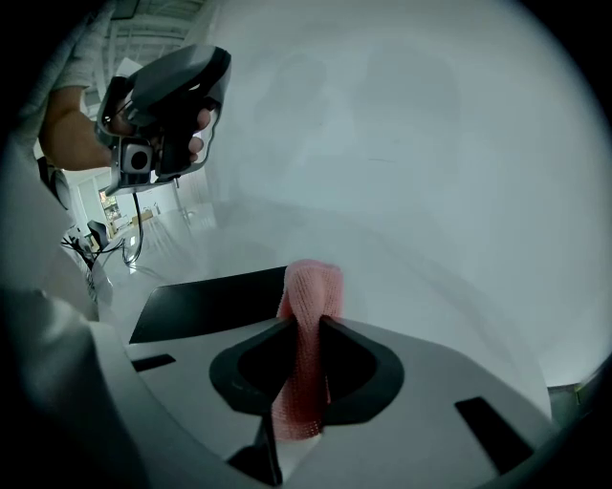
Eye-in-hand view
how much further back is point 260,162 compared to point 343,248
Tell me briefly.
About 0.170 m.
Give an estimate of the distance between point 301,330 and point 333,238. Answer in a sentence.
I get 0.252 m.
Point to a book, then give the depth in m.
There isn't a book in this view.
